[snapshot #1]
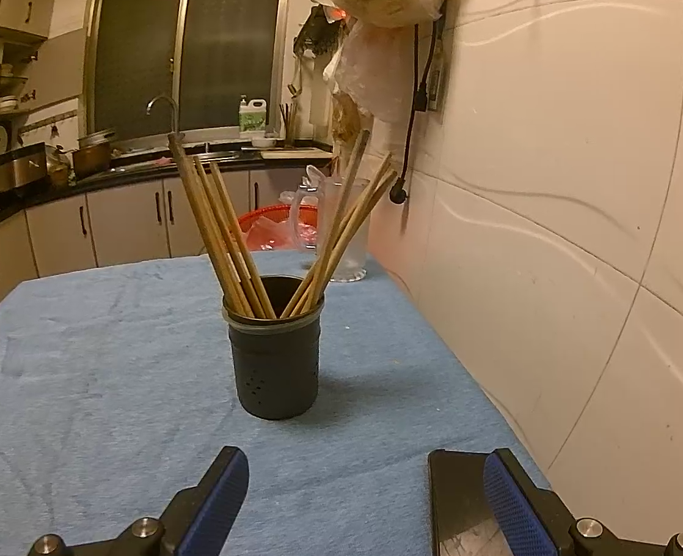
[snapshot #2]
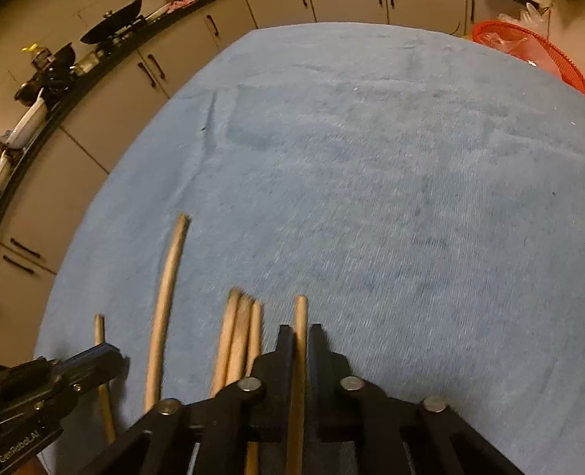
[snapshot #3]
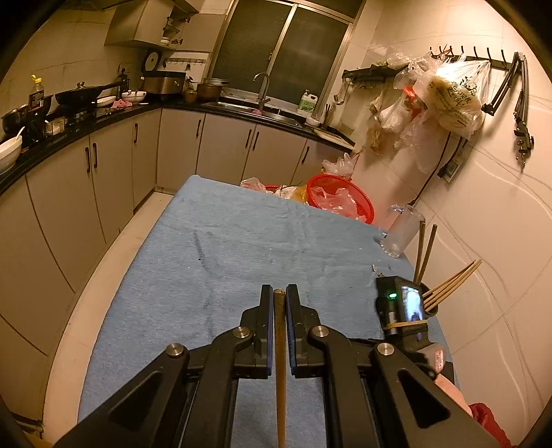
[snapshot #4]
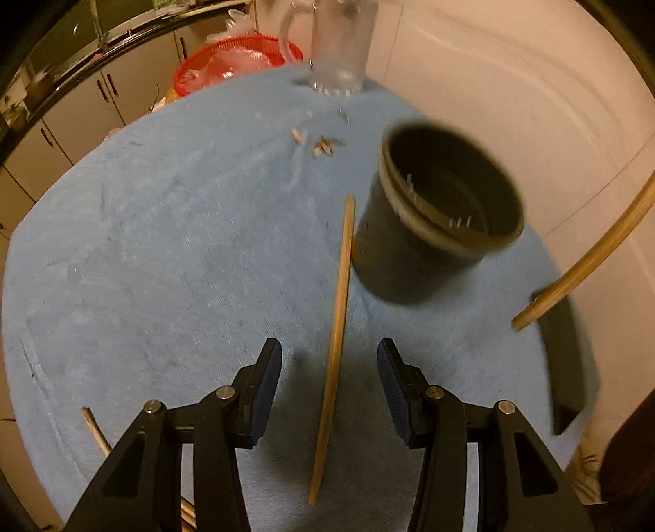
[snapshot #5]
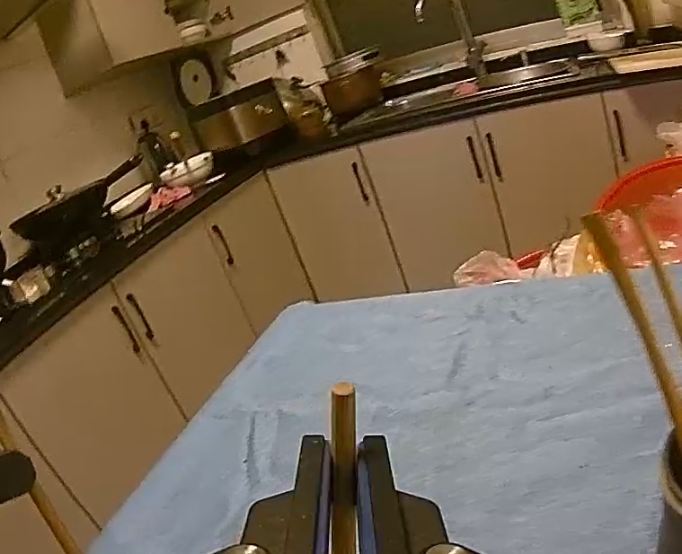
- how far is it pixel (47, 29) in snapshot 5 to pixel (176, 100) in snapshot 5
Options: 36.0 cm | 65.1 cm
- 65.1 cm
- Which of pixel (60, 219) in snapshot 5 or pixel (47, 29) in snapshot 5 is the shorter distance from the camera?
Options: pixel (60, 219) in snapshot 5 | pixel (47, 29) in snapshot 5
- pixel (60, 219) in snapshot 5
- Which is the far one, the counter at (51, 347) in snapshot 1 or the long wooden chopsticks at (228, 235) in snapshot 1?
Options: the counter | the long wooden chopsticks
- the counter
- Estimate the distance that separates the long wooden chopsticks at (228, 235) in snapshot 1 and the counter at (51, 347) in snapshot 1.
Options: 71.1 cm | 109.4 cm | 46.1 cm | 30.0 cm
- 30.0 cm
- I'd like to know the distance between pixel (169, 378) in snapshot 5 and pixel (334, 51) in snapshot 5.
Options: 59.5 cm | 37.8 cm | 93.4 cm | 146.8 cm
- 146.8 cm
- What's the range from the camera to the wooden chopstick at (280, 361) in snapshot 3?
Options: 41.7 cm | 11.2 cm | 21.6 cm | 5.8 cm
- 11.2 cm
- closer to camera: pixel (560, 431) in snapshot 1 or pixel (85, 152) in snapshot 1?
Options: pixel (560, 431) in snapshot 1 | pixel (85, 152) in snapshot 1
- pixel (560, 431) in snapshot 1
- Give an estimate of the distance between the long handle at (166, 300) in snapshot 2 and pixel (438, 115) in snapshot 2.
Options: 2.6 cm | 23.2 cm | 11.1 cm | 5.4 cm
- 23.2 cm
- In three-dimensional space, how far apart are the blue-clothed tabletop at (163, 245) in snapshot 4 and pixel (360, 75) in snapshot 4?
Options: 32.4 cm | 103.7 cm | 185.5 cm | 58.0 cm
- 32.4 cm
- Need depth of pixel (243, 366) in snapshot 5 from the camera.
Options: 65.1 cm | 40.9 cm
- 65.1 cm
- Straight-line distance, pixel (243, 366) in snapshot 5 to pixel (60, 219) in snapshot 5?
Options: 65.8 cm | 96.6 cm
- 96.6 cm
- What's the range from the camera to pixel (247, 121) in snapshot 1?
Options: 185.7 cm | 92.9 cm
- 185.7 cm
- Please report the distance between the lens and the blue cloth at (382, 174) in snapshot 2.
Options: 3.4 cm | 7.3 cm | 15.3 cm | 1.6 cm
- 15.3 cm
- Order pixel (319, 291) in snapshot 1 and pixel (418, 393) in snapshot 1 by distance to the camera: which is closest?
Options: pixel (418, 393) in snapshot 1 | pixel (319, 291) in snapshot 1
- pixel (319, 291) in snapshot 1
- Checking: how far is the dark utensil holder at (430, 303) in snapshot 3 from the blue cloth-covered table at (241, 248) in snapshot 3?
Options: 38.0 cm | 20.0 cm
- 38.0 cm
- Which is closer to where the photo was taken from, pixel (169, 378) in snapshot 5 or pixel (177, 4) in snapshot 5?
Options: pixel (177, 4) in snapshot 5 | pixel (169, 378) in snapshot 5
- pixel (169, 378) in snapshot 5
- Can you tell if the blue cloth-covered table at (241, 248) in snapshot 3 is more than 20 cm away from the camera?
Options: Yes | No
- Yes
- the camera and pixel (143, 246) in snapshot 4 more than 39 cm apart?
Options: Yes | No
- No
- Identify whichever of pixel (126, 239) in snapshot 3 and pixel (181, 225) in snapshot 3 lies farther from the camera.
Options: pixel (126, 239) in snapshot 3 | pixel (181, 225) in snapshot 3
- pixel (126, 239) in snapshot 3
